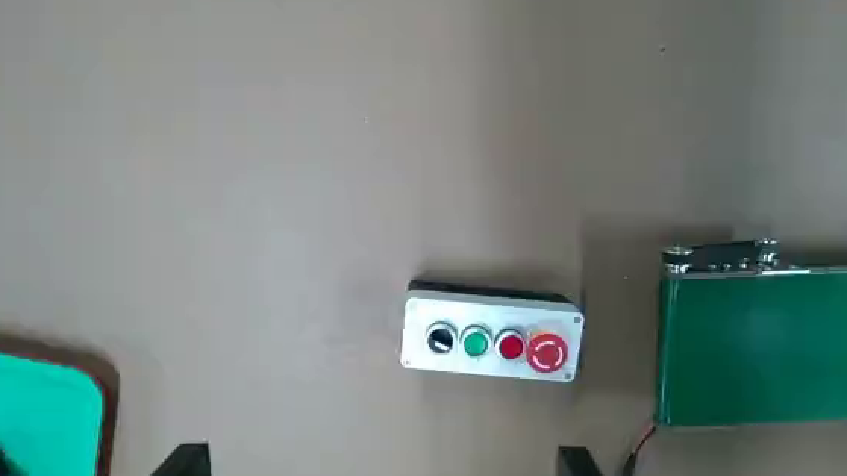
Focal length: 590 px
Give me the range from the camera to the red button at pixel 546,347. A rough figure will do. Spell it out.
fifty-five centimetres
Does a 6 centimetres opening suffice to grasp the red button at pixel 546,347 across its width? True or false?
true
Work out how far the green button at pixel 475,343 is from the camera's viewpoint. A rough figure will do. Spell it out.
fifty-five centimetres
